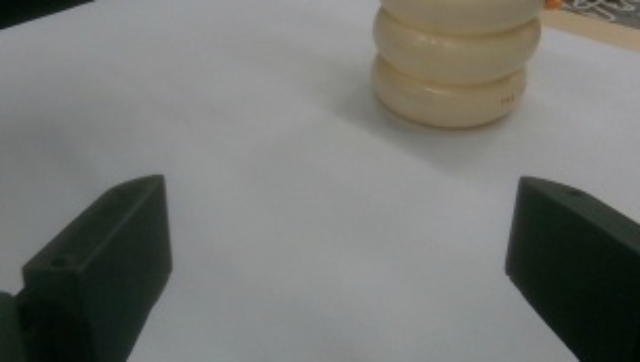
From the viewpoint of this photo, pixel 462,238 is 24 cm away.
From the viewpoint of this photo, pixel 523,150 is 29 cm away.
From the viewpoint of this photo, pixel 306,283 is 22 cm away.
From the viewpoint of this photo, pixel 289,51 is 39 cm away.
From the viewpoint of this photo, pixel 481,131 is 30 cm away.
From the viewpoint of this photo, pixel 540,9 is 25 cm away.
